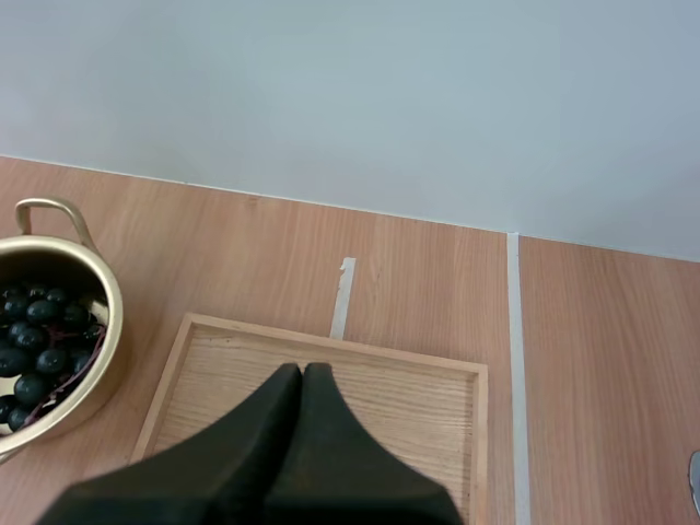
1. If you measured from the camera, would the point at (513,161) or the point at (173,489) be closer?
The point at (173,489).
2. How far is the point at (423,26) from me, looking through this camera?
About 0.265 metres.
3. Quick one: the point at (681,264) or the point at (90,440), which is farther out from the camera?
The point at (681,264).
4. Estimate how far from the lens the point at (304,272) is.
About 0.414 metres.
5. i need the depth for the point at (598,156)
About 0.337 metres.
6. distance from the point at (90,440) to the point at (681,264)?
About 0.579 metres.
7. Measure the point at (304,272) to the point at (423,26), straight line.
About 0.236 metres.
